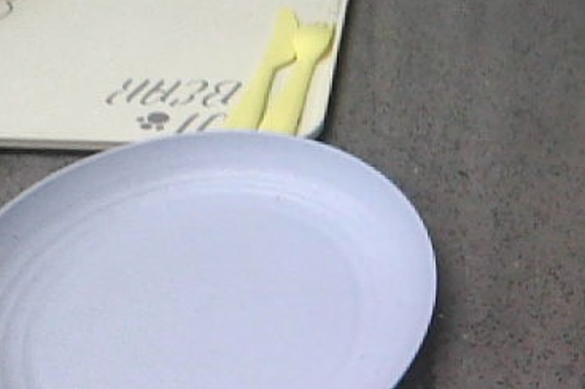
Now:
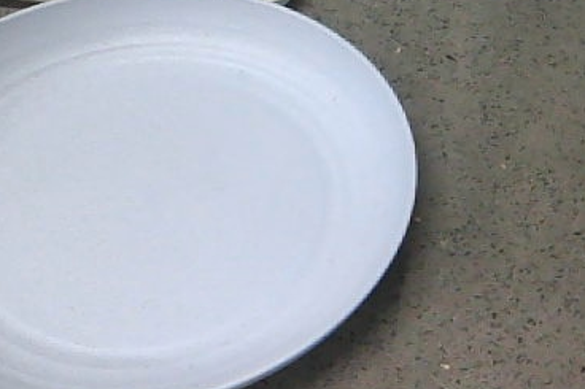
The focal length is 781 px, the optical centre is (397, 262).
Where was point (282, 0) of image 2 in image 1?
[312, 135]
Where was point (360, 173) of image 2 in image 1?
[386, 278]
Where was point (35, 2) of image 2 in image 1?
[97, 150]
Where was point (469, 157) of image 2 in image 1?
[485, 259]
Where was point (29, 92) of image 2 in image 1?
[93, 227]
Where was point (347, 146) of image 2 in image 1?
[373, 255]
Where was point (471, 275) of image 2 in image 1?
[492, 364]
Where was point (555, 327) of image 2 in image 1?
out of view
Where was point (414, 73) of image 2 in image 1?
[431, 189]
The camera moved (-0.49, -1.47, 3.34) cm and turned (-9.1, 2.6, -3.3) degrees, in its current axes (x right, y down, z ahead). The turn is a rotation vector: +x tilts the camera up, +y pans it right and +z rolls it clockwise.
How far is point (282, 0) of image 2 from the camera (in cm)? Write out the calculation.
Same point in image 1: (312, 135)
Lens distortion: small
Without the rotation = (312, 135) rotated by (9.1, -2.6, 3.3) degrees = (283, -4)
Disparity in y = -4 − 0 = -4 px, too small to triangulate
Depth ≈ 41.8 cm
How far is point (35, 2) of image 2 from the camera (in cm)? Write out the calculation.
Same point in image 1: (97, 150)
Lens distortion: small
Without the rotation = (97, 150) rotated by (9.1, -2.6, 3.3) degrees = (54, -4)
Disparity in x = 54 − 35 = 19 px
Pixels from centre = 54 − 397 = -343 px
Depth = (focal length × move right − pixels from centre × move ahead) ÷ disparity = (781 × (-0.49) − (-343) × 3.34) ÷ 19 = (-382.69 − (-1145.62)) ÷ 19 = 762.93 ÷ 19 = 40.2 cm
